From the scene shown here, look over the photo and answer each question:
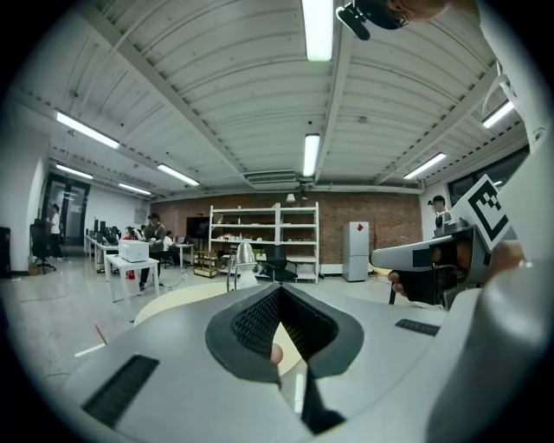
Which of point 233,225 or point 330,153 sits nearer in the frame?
point 330,153

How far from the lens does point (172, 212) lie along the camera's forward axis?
4.418m

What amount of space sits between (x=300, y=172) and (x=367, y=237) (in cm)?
234.5

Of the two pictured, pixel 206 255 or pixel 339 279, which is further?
pixel 206 255

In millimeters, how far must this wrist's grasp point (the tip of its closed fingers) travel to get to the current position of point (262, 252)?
3371

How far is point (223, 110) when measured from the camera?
1397 mm

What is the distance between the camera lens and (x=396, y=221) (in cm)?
317.3

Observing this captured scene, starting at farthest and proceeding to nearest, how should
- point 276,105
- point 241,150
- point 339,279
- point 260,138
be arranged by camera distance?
point 339,279 → point 241,150 → point 260,138 → point 276,105

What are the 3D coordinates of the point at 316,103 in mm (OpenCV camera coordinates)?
(489, -1487, 1304)

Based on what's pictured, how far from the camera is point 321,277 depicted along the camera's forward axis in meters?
3.208

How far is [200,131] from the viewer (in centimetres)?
153.8

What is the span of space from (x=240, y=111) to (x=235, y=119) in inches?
7.09

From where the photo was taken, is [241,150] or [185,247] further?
[185,247]

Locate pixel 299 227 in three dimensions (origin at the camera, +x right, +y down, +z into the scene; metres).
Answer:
(0.538, 0.184, 3.168)

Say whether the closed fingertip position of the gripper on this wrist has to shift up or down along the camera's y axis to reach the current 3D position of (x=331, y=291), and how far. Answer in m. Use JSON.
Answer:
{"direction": "down", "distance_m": 1.419}

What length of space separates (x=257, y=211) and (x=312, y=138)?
7.608 ft

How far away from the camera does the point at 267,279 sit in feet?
9.958

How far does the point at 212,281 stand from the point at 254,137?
3156 millimetres

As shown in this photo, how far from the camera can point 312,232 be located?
3.530 meters

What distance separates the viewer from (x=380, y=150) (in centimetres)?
201.0

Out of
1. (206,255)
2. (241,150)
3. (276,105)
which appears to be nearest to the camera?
(276,105)

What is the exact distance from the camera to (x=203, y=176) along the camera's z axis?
345.8 cm

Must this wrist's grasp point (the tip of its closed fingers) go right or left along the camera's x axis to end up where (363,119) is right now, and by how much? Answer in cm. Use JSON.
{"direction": "right", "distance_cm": 123.2}

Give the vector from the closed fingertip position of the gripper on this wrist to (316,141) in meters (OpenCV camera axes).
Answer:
(0.518, -1.129, 1.491)

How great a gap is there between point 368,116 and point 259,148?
191.1cm

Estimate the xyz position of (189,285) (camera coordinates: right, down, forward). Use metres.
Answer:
(-1.872, 1.403, 2.270)

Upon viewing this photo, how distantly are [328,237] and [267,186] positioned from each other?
2228 mm
